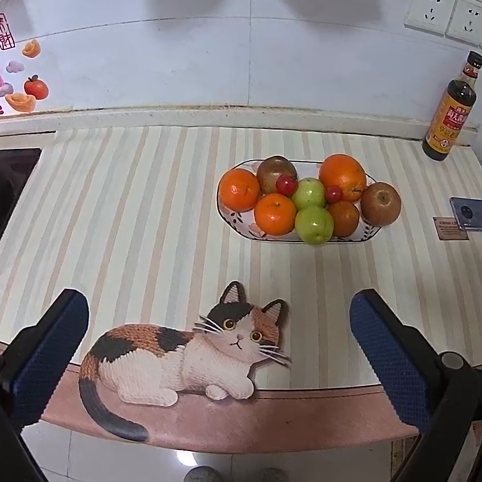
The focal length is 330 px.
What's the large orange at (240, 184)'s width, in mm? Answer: 61 mm
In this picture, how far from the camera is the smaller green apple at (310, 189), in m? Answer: 0.461 m
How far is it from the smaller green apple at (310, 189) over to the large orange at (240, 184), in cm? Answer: 10.4 cm
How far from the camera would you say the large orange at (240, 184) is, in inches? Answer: 18.6 in
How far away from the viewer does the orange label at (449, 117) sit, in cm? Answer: 49.6 cm
